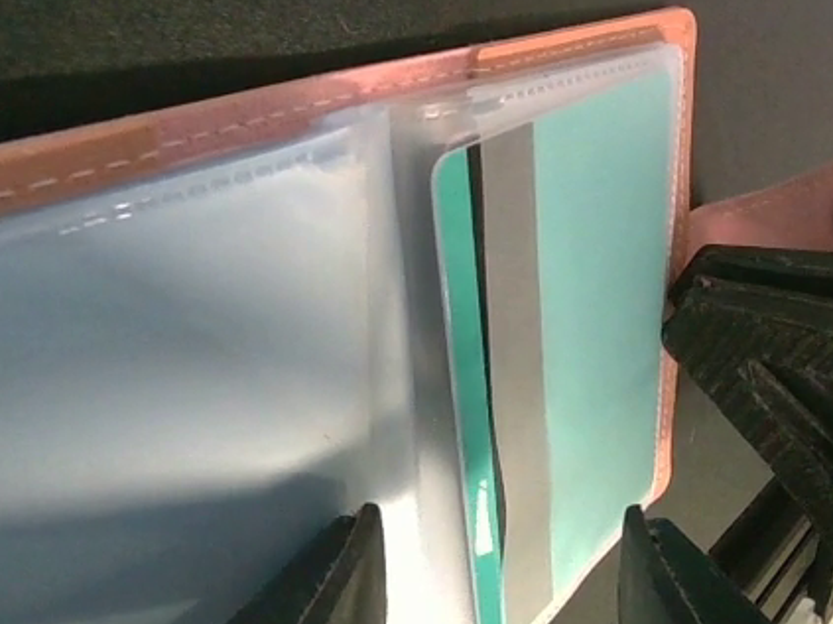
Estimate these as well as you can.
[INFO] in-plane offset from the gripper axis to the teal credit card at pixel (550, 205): Right: 0.6cm, up: 3.6cm.
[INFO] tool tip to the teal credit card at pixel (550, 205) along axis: 2.8cm.
